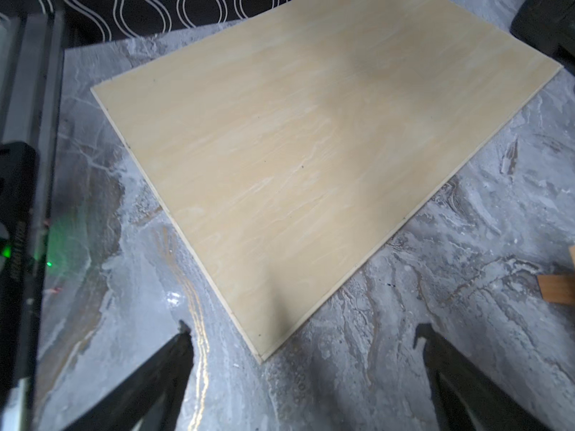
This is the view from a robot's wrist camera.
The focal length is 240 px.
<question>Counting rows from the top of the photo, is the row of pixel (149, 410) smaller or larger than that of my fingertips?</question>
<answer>larger</answer>
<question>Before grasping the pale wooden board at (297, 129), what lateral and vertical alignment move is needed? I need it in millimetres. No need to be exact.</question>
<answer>left: 14, up: 49</answer>
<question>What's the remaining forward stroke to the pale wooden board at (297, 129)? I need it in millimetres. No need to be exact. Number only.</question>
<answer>184</answer>
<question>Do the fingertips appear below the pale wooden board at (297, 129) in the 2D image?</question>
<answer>yes</answer>
